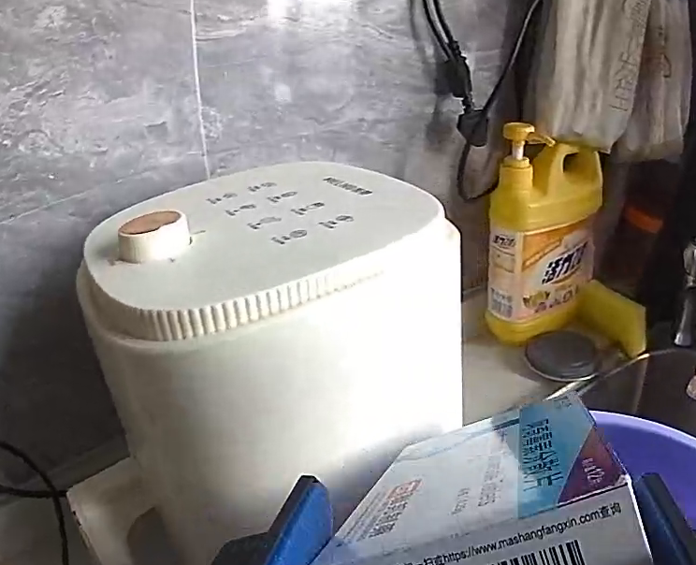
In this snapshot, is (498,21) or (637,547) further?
(498,21)

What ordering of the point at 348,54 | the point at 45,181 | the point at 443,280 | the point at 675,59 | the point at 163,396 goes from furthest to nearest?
the point at 675,59
the point at 348,54
the point at 45,181
the point at 443,280
the point at 163,396

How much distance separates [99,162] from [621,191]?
1.890ft

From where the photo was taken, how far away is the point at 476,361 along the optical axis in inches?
23.37

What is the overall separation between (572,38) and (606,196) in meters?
0.215

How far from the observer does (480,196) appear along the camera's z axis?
54.0 centimetres

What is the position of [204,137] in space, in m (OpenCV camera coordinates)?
(-0.112, -0.110, 0.422)

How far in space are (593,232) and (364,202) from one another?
1.301 ft

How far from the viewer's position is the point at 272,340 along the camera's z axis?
0.234 m

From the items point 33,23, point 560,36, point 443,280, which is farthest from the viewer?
point 560,36

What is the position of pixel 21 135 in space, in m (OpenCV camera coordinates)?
(-0.232, -0.104, 0.345)

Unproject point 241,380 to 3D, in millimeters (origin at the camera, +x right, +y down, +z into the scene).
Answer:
(-45, 39, 235)

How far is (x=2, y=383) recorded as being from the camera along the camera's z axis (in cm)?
38.8

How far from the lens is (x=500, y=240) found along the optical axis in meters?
0.558

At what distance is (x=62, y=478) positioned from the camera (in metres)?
0.431

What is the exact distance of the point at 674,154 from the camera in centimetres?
58.9

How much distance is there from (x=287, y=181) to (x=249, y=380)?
16.6cm

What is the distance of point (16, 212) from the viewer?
361 mm

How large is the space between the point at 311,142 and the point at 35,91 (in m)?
0.231

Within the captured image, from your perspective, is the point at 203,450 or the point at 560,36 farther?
the point at 560,36

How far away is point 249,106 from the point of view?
432 mm

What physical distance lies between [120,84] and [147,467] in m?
0.256
